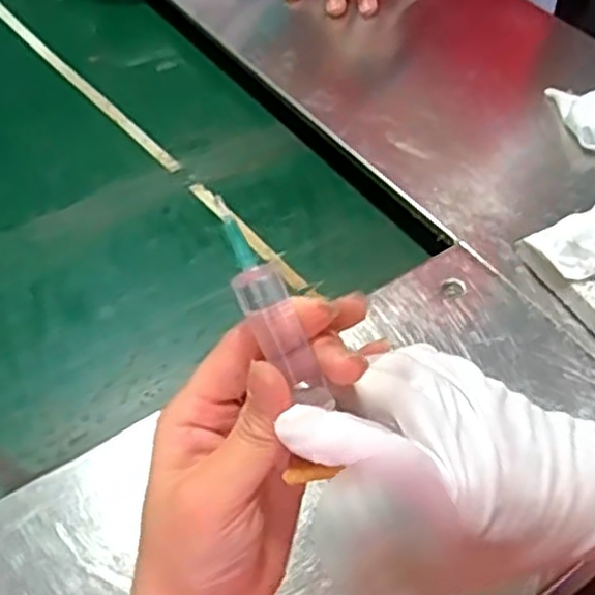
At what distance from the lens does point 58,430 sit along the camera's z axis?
52.8 centimetres

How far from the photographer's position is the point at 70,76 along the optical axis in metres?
0.820

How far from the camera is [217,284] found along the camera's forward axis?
597 millimetres

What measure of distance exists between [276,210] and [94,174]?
0.168 m

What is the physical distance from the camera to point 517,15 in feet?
2.627

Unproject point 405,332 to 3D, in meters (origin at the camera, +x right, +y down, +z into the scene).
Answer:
(0.075, 0.025, 0.515)

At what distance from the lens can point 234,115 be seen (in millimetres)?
758

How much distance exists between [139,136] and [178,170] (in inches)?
2.53

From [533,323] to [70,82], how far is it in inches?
20.87

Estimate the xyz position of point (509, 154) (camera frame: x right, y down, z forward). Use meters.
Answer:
(0.179, -0.118, 0.629)

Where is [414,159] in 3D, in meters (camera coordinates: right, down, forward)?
(0.100, -0.113, 0.640)

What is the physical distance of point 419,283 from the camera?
53.9 cm

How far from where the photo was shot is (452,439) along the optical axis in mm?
289

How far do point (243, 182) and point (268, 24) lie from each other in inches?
16.15

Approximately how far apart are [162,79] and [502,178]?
377 millimetres

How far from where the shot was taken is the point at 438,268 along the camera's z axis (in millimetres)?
546

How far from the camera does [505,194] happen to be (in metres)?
0.596
